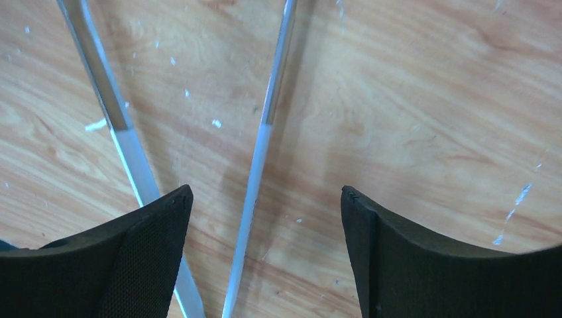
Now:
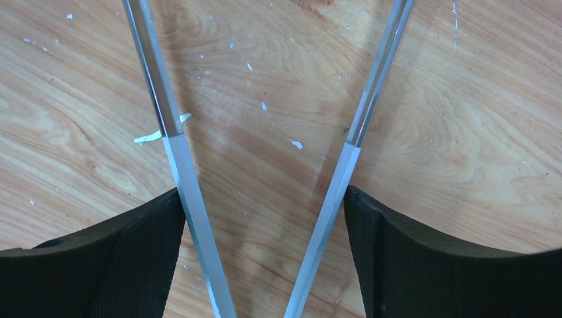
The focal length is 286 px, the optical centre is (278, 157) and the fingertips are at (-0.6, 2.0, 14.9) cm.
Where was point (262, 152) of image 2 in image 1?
[188, 132]
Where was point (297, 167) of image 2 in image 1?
[219, 143]
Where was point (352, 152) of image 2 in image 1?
[266, 129]
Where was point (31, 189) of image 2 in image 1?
[6, 174]
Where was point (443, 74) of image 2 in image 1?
[335, 55]
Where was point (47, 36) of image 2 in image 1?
[11, 46]
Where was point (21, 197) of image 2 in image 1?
out of view
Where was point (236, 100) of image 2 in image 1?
[164, 90]
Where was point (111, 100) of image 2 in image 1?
[64, 96]
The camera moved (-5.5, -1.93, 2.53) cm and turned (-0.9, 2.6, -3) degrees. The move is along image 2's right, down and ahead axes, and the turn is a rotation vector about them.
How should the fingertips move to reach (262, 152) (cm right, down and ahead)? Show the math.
Same point in image 1: (188, 132)
Lens distortion: small
Without the rotation = (188, 132) rotated by (0.9, -2.6, 3) degrees = (175, 122)
Disparity in x = 175 - 262 = -87 px
Pixels from centre = 175 - 278 = -103 px
Depth = (focal length * move right - pixels from centre * move ahead) / disparity = (286 * (-5.5) - (-103) * 2.53) / (-87) = (-1573 - (-260.59)) / (-87) = -1312.41 / (-87) = 15.1 cm
Right of the camera = (x - centre x) * depth / focal length = (262 - 278) * 15.1 / 286 = -0.8 cm
Down from the camera = (y - centre y) * depth / focal length = (152 - 157) * 15.1 / 286 = -0.3 cm
Offset = (right, down, depth) - fingertips = (-0.8, -0.3, 15.1) - (-0.6, 2.0, 14.9) = (-0.2, -2.3, 0.2) cm
Would the fingertips close on that exact spot? no
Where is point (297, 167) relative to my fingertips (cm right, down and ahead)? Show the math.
Same point in image 1: (219, 143)
Lens distortion: small
Without the rotation = (219, 143) rotated by (0.9, -2.6, 3) degrees = (206, 135)
Disparity in x = 206 - 297 = -91 px
Pixels from centre = 206 - 278 = -72 px
Depth = (focal length * move right - pixels from centre * move ahead) / disparity = (286 * (-5.5) - (-72) * 2.53) / (-91) = (-1573 - (-182.16)) / (-91) = -1390.84 / (-91) = 15.3 cm
Right of the camera = (x - centre x) * depth / focal length = (297 - 278) * 15.3 / 286 = 1.0 cm
Down from the camera = (y - centre y) * depth / focal length = (167 - 157) * 15.3 / 286 = 0.5 cm
Offset = (right, down, depth) - fingertips = (1.0, 0.5, 15.3) - (-0.6, 2.0, 14.9) = (1.6, -1.5, 0.4) cm
Would the fingertips close on that exact spot? maybe
